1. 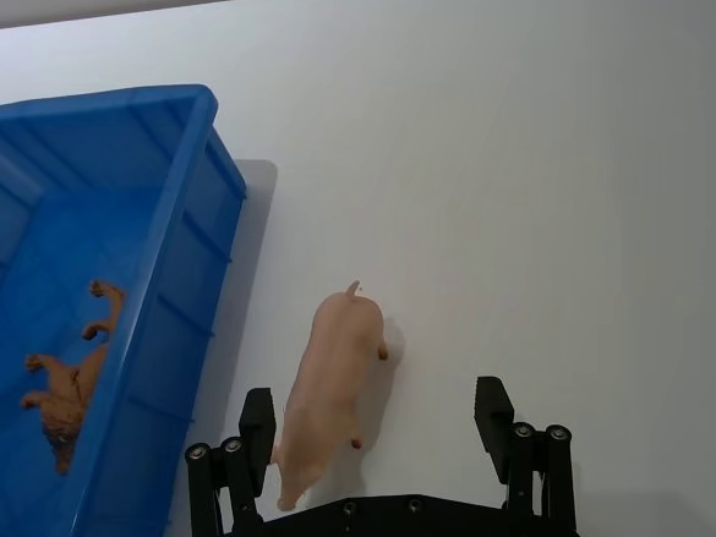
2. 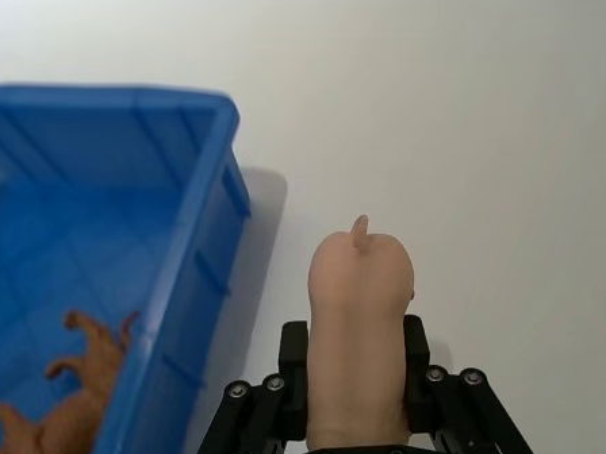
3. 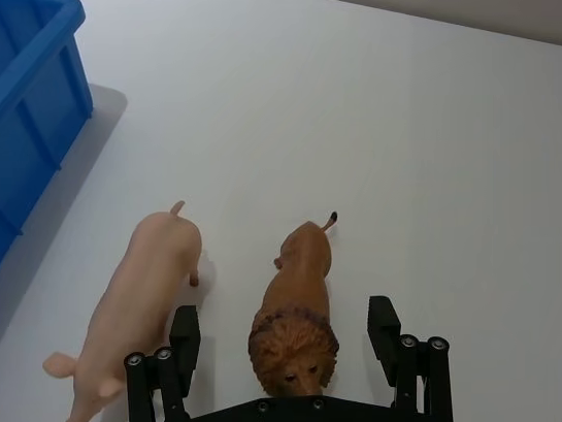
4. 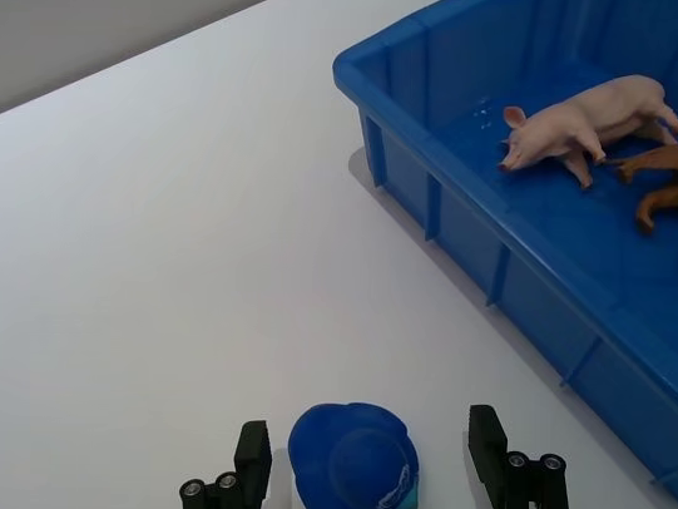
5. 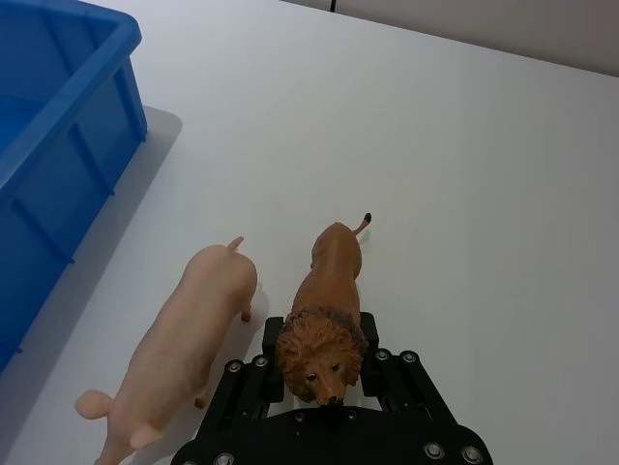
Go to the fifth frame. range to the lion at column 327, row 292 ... 15.4 cm.
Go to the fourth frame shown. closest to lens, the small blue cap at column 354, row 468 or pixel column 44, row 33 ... The small blue cap at column 354, row 468.
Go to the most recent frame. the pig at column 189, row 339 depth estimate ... 14.4 cm.
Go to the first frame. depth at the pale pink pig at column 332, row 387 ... 19.7 cm.
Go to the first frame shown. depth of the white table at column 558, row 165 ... 28.4 cm.
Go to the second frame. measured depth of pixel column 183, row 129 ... 26.7 cm.
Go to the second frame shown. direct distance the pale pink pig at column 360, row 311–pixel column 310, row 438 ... 3.7 cm.
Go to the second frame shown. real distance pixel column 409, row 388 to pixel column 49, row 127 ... 23.4 cm.
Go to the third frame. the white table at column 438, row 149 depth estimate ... 30.1 cm.
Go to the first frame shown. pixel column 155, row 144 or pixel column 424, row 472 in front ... Pixel column 424, row 472.
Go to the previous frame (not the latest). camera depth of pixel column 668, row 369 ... 13.0 cm.
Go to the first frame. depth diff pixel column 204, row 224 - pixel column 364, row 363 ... 5.6 cm.
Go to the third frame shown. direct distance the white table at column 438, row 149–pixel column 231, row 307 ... 19.3 cm.
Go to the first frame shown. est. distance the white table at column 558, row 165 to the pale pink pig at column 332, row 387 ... 19.0 cm.
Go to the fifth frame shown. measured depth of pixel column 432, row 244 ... 23.9 cm.
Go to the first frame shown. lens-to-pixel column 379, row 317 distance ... 21.5 cm.
